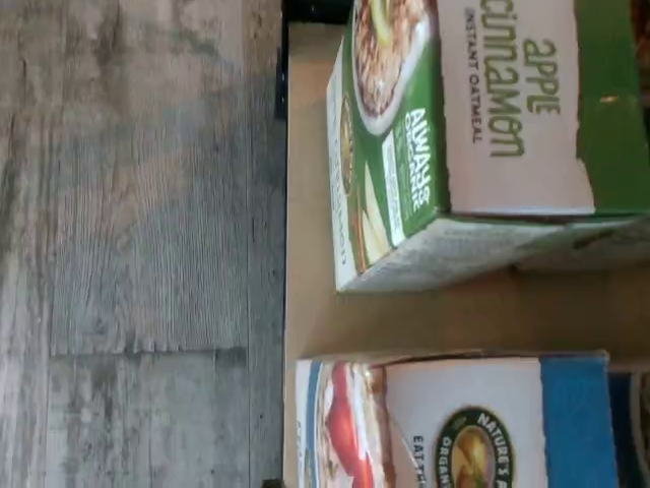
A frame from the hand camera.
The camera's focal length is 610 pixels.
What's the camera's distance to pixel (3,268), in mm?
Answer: 424mm
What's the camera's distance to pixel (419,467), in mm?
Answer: 156mm
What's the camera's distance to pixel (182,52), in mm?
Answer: 464mm
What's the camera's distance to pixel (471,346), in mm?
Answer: 360mm
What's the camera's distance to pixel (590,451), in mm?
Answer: 161mm
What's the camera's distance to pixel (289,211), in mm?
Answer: 369mm
